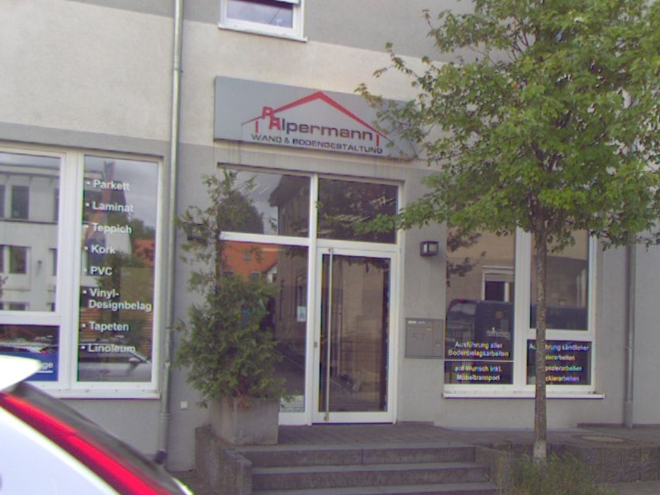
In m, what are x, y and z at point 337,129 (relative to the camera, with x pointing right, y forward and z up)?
(0.10, 10.02, 1.36)

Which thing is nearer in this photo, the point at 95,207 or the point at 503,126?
the point at 503,126

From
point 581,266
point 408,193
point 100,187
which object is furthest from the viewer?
point 581,266

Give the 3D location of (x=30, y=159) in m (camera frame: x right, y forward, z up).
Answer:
(-3.32, 9.33, 0.93)

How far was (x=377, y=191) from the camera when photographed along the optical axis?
11.5 meters

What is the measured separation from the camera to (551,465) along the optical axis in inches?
320

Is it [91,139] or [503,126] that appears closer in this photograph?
[503,126]

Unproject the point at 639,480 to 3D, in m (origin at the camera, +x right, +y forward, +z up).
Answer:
(3.37, 8.54, -2.43)

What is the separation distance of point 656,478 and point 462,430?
2.15m

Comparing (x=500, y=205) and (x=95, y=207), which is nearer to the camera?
(x=500, y=205)

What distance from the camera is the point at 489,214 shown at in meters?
8.51

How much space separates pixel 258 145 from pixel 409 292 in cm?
255

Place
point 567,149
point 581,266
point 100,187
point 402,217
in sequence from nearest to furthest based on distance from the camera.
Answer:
point 567,149 < point 402,217 < point 100,187 < point 581,266

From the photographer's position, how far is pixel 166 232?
9.25 meters

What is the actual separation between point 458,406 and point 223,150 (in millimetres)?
4241

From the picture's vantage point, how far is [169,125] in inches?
372

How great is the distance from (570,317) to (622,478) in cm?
328

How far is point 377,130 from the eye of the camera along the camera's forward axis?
988 cm

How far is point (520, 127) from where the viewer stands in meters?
7.20

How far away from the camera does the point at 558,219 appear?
8868mm

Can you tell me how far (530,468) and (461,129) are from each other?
3.45m

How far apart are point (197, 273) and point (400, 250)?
309cm

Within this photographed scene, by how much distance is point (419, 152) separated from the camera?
10.4m
